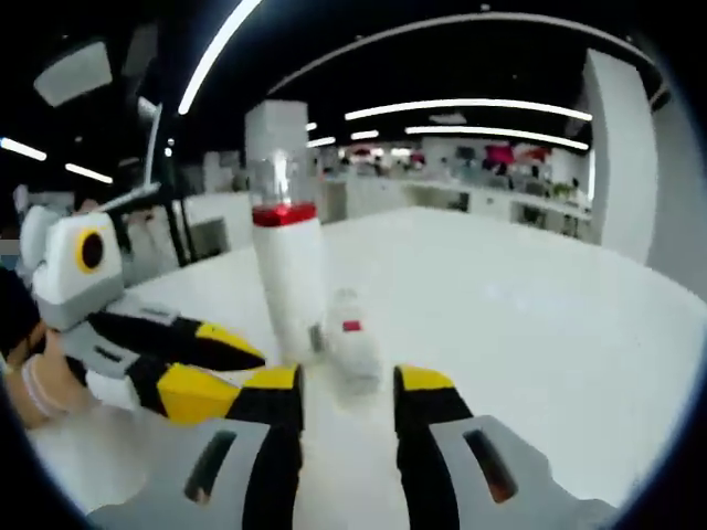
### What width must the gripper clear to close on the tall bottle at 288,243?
About 0.043 m

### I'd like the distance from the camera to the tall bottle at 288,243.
About 0.137 m

